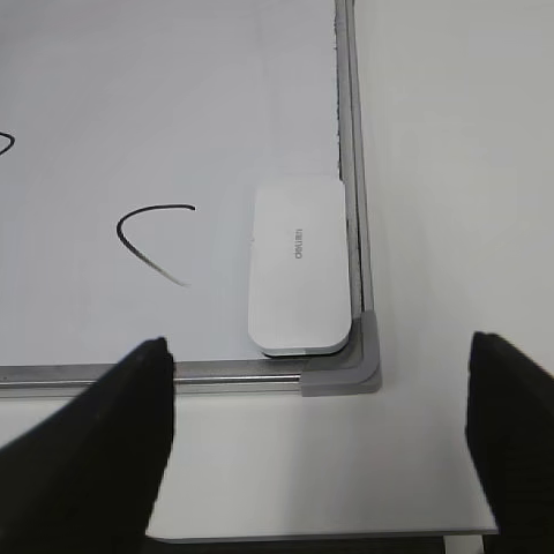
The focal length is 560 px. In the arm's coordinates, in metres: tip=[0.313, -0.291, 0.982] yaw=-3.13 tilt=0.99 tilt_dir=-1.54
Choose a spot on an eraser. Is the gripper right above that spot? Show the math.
Eraser: pixel (299, 266)
Spot straight below the gripper: (325, 517)
Gap right in the image ≈ -0.014 m
Gap up in the image ≈ 0.151 m
Image right, in the arm's axes = (cos(yaw), sin(yaw)) = (cos(-3.13), sin(-3.13)) = (-1.000, -0.012)
Image up, in the arm's axes = (-sin(yaw), cos(yaw)) = (0.012, -1.000)
Move = gap right * image right + gap up * image up = -0.014 * (-1.000, -0.012) + 0.151 * (0.012, -1.000) = (0.016, -0.151) m
Target = tip + move = (0.313, -0.291) + (0.016, -0.151) = (0.329, -0.442) m
Length of the move = sqrt(0.016^2 + (-0.151)^2) = 0.152 m
Lined up (within 0.02 m)? 0.152 >= 0.02, so no
